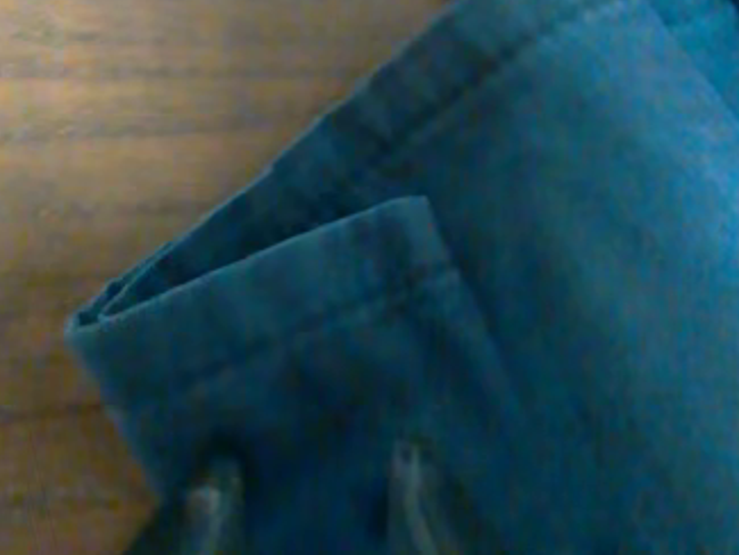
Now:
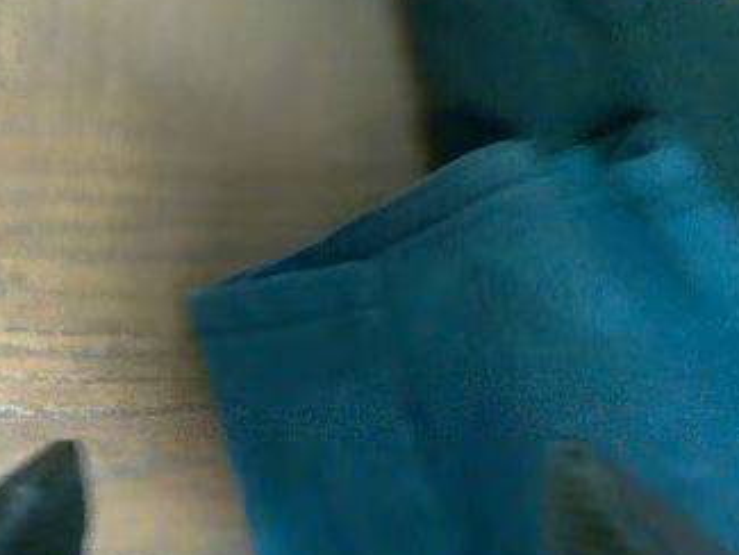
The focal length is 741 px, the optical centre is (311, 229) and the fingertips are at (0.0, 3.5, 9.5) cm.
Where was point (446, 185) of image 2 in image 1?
[473, 23]
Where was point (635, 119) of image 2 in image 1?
out of view
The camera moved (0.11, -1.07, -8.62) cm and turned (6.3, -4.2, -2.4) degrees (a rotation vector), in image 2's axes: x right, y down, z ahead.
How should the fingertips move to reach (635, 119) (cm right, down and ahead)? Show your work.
Same point in image 1: out of view, so can't triangulate
Estimated depth ≈ 21.6 cm
Right of the camera = (x - centre x) × depth / focal length = (635 - 311) × 21.6 / 741 = 9.4 cm
Down from the camera = (y - centre y) × depth / focal length = (119 - 229) × 21.6 / 741 = -3.2 cm
Offset = (right, down, depth) - fingertips = (9.4, -3.2, 21.6) - (0.0, 3.5, 9.5) = (9.4, -6.7, 12.1) cm
Would closing now pinch that exact spot? no
